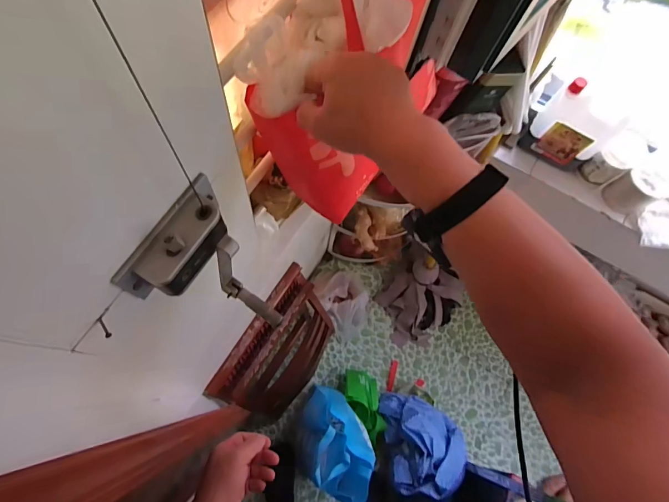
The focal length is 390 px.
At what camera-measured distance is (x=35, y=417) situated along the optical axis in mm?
344

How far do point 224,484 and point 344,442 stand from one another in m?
0.622

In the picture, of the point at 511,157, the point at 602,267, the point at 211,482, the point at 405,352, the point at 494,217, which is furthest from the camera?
the point at 405,352

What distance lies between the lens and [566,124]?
92.8 cm

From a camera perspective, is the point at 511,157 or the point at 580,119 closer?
the point at 580,119

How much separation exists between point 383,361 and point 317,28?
121.5 cm

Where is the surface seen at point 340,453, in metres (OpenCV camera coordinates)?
(0.013, 0.543, 1.050)

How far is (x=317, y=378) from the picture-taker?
139.3 cm

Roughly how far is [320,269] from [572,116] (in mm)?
930

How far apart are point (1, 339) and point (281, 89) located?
35.6 cm

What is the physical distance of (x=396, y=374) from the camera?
144.7cm

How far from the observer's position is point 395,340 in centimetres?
148.9

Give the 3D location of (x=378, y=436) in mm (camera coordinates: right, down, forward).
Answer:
(143, 612, 1306)

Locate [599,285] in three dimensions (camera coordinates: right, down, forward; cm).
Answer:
(19.0, 2.5, 29.9)

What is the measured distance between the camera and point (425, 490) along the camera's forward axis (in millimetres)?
1125

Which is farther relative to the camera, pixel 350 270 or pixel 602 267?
pixel 350 270

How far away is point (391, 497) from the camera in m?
1.238

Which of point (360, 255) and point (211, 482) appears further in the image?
point (360, 255)

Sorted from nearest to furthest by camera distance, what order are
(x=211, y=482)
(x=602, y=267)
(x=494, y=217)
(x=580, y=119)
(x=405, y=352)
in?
1. (x=494, y=217)
2. (x=211, y=482)
3. (x=580, y=119)
4. (x=602, y=267)
5. (x=405, y=352)

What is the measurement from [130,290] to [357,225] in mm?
944

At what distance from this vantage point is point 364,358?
1.449 metres

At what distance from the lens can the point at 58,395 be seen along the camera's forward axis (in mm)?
370

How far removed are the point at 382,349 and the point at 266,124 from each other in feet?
3.827
